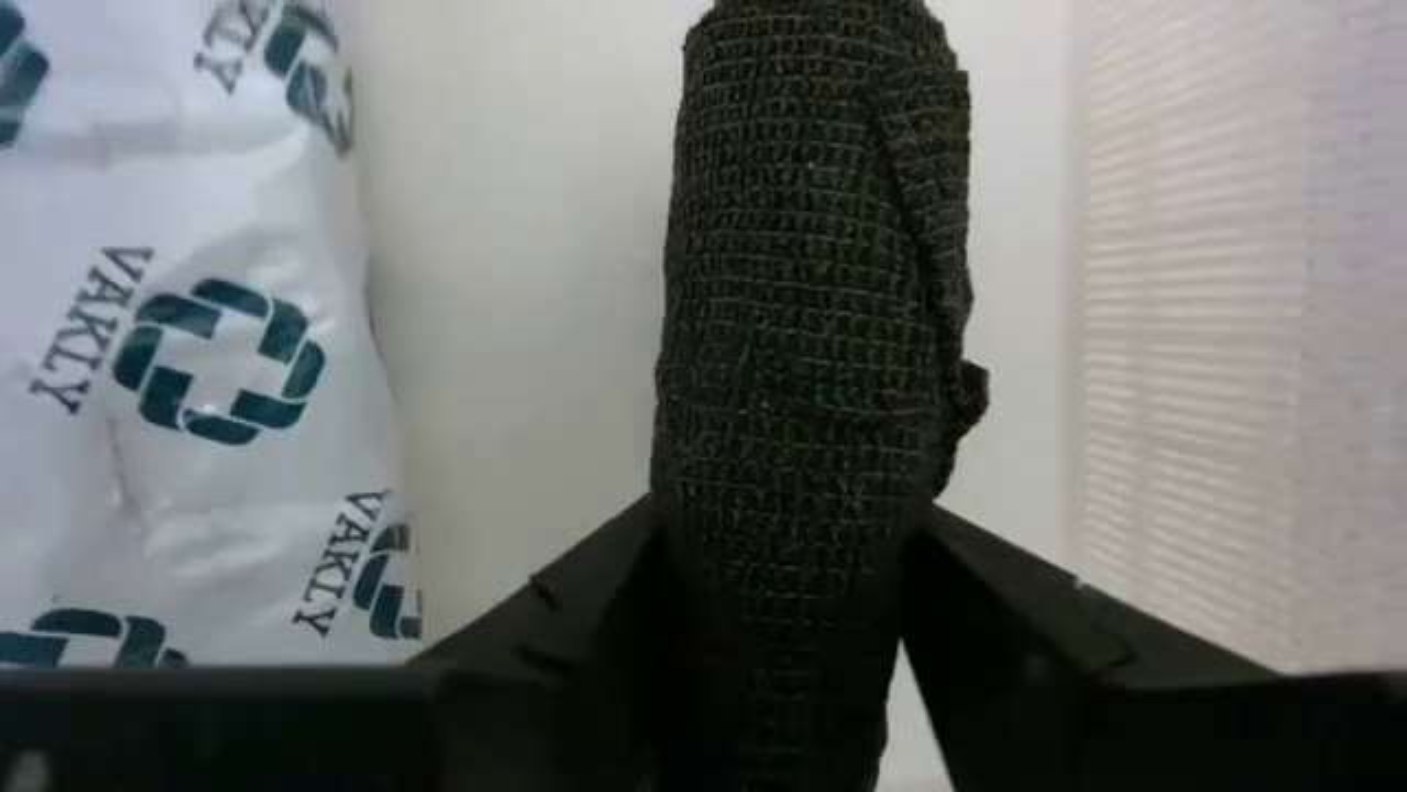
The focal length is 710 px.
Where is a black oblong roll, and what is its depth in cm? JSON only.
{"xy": [818, 388], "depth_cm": 7.7}
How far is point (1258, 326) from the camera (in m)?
0.16
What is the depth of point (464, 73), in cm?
13.8
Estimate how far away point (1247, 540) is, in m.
0.16
